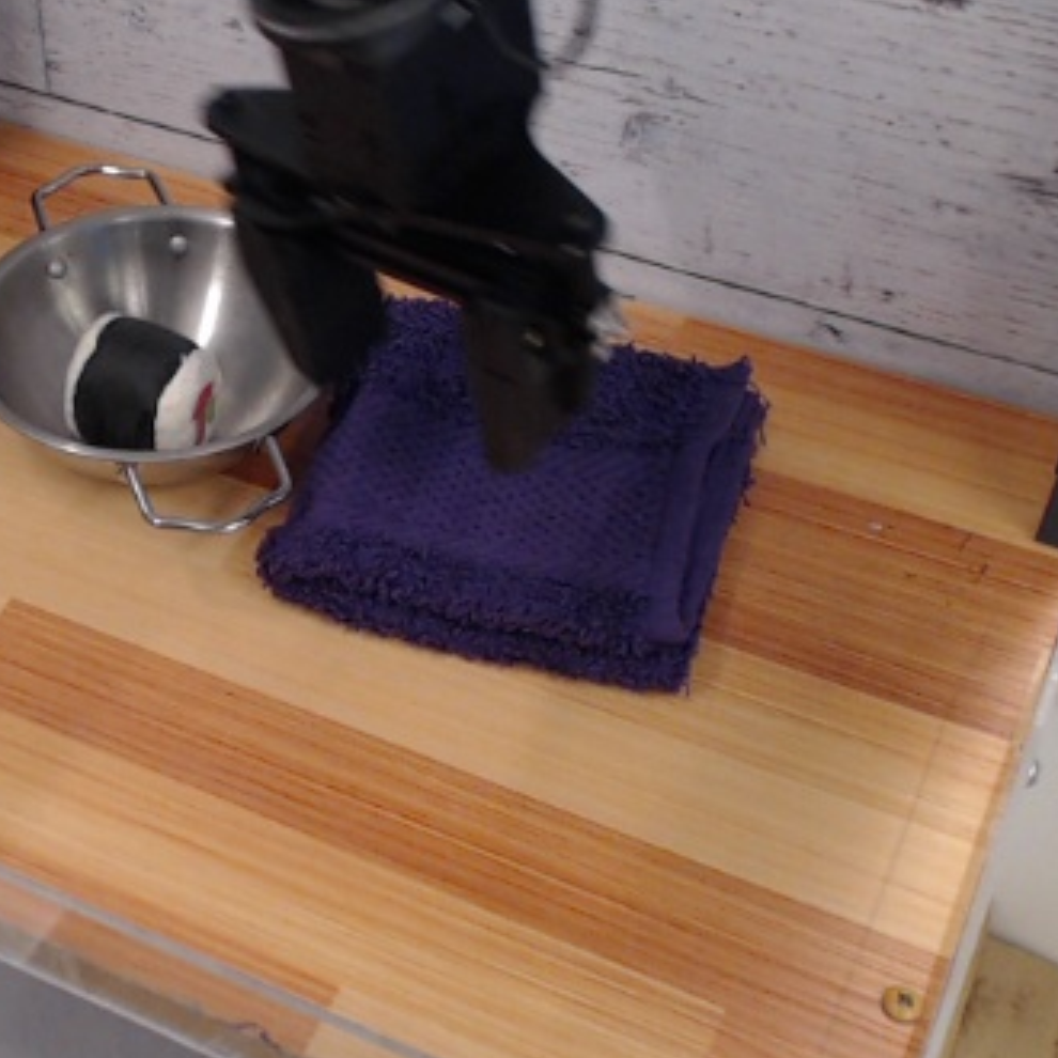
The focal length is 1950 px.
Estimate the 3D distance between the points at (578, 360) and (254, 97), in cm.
9.0
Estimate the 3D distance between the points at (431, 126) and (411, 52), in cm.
1.8
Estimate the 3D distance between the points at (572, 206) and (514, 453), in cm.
6.3
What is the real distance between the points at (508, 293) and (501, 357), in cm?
1.4
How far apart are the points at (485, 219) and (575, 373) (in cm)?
5.6
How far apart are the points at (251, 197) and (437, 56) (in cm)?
6.5
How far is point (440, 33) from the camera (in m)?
0.369
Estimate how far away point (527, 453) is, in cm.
41.3
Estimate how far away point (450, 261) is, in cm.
39.8
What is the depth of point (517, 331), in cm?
38.1
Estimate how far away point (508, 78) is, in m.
0.390
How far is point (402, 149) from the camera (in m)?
0.374
